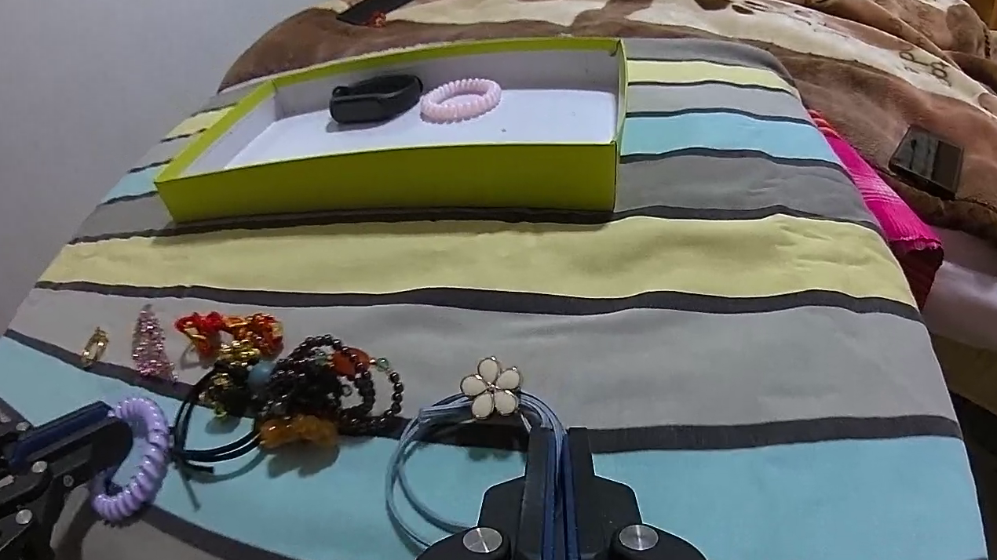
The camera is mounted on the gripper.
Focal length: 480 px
1. Please work out how wide the charm at column 492, row 388 is. Give it in inches. Reply in plain English.
The charm at column 492, row 388: about 0.6 inches.
2. Along the viewing direction, how far away is the charm at column 492, row 388 in inches? Reply in plain English.
The depth is 5.3 inches.
